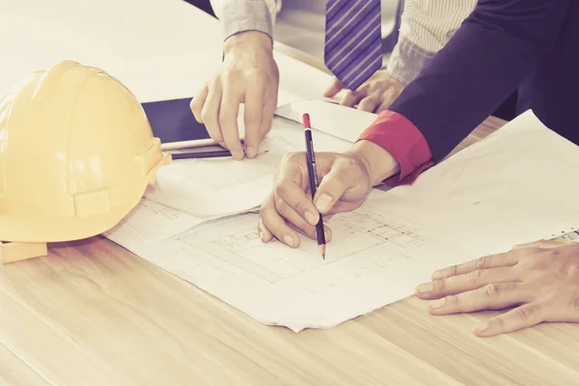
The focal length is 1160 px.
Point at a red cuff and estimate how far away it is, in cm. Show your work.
Position in the image: (400, 145)
Opposite edges: (379, 114), (420, 173)
Span in pixels = sqrt((420 - 379)^2 + (173 - 114)^2) = 72 px
Actual span ≈ 8.5 cm
Depth = focal length * actual span / span in pixels = 1160 * 8.5 / 72 = 136.9 cm
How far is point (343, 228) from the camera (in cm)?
127.7
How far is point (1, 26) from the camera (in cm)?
190.6
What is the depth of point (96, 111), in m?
1.213
